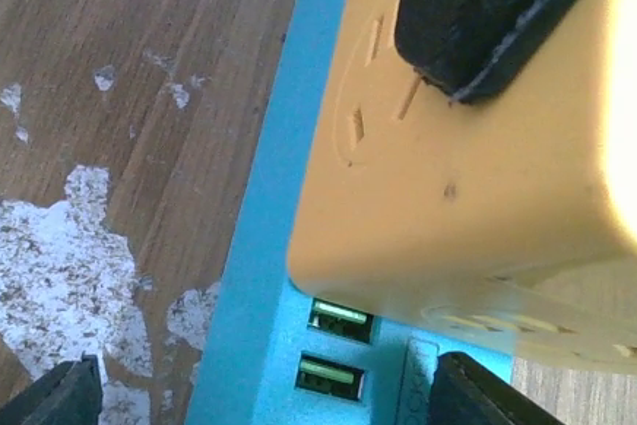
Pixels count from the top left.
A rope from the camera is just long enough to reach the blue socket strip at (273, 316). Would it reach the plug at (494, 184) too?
yes

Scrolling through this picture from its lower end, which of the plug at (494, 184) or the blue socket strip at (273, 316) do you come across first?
the blue socket strip

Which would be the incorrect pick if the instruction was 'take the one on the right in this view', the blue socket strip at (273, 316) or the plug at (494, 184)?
the blue socket strip

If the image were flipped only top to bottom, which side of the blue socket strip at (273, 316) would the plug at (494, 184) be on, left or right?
right

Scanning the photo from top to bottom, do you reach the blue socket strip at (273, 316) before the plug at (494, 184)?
no

